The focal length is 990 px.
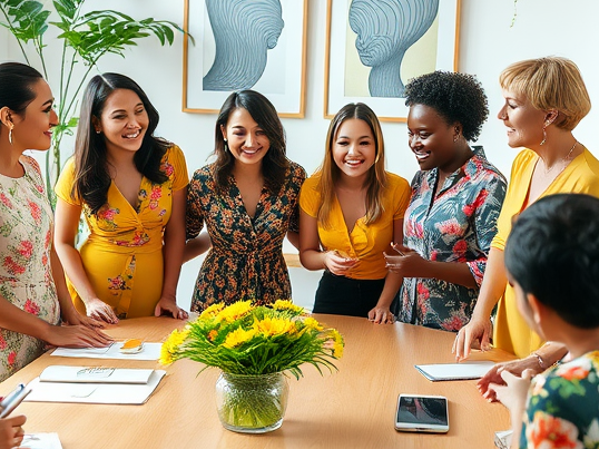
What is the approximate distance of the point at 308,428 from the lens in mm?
2132

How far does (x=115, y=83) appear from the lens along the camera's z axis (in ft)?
10.3

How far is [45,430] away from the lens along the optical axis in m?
2.08

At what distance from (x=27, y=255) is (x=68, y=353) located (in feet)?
0.97

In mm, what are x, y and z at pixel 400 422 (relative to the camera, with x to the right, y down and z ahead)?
(218, 429, 2146)

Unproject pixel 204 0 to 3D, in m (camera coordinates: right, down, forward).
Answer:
(-0.50, -1.18, 5.19)

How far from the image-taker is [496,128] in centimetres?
500

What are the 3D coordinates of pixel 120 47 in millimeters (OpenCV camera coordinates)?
(-932, -923, 5111)

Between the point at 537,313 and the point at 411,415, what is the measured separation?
2.29 feet

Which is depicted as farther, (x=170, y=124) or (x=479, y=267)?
(x=170, y=124)

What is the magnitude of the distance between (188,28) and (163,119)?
52cm

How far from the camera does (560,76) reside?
266 cm

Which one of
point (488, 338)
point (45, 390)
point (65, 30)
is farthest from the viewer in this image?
point (65, 30)

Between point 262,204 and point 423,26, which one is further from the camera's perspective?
point 423,26

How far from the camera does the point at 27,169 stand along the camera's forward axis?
2.83 meters

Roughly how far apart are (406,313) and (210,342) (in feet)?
4.74

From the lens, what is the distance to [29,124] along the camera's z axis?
8.90ft

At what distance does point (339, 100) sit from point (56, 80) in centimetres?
158

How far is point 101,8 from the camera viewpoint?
5297mm

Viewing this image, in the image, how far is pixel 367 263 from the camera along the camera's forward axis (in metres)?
3.29

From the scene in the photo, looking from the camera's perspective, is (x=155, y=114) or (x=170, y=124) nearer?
(x=155, y=114)

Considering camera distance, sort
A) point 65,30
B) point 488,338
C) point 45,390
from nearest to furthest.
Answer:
point 45,390
point 488,338
point 65,30

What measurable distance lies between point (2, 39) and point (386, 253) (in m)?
2.95
